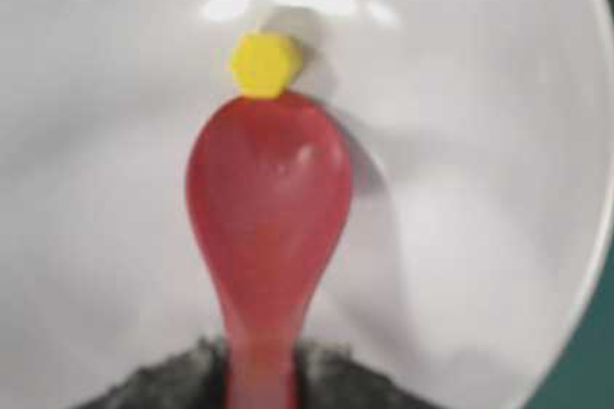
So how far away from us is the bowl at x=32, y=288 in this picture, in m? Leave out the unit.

0.214

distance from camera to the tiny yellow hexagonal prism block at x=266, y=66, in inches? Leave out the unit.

7.9

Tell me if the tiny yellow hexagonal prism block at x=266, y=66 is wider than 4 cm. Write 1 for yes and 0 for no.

0

